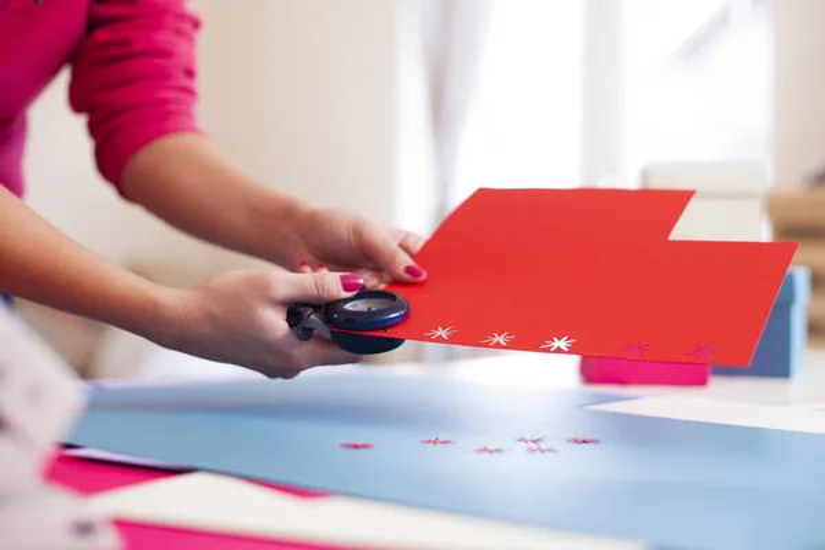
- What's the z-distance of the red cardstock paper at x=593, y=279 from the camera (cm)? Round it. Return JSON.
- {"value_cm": 100}
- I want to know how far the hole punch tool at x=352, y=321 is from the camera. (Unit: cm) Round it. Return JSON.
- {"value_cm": 98}
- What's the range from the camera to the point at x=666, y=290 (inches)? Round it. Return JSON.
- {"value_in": 38}
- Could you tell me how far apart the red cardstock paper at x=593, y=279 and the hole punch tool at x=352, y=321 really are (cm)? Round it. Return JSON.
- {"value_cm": 18}
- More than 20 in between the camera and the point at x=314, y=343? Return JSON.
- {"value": true}
